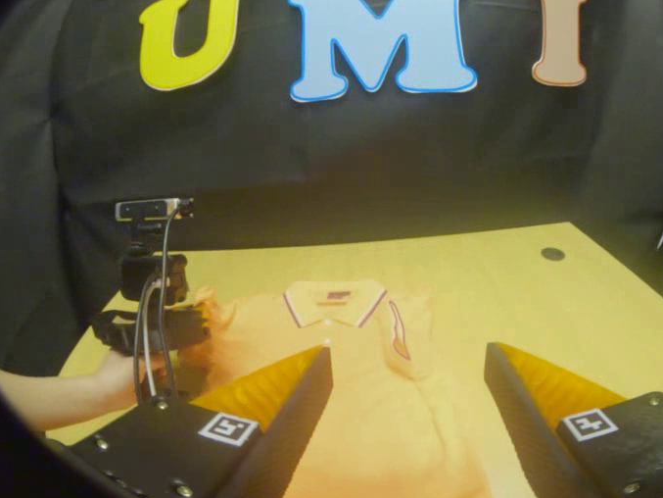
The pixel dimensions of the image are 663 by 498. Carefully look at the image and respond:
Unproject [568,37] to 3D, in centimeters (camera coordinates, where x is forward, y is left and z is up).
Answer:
(34.8, -44.2, 47.8)

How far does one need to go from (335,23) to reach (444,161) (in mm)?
380

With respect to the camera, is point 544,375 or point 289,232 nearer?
point 544,375

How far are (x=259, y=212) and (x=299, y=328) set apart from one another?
319mm

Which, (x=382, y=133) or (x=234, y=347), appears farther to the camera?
(x=382, y=133)

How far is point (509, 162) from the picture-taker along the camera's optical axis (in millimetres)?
550

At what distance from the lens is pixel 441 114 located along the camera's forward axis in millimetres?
506

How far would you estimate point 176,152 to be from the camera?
2.007 ft

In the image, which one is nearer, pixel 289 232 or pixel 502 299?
pixel 502 299

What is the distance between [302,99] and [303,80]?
0.135 ft

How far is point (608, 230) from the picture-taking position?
1.815ft

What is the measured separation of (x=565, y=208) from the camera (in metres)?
0.601

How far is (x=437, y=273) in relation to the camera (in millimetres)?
549

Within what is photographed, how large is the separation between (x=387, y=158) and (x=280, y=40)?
34.5 centimetres

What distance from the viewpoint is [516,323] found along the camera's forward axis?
15.67 inches

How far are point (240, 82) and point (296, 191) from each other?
0.920 feet

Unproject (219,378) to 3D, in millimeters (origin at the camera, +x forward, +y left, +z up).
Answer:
(388, 166, -205)

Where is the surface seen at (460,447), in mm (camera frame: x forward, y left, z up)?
(253, -117, -248)

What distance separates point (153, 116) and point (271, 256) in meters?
0.461

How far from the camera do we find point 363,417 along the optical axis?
31.8cm

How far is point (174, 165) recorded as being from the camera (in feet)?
2.058
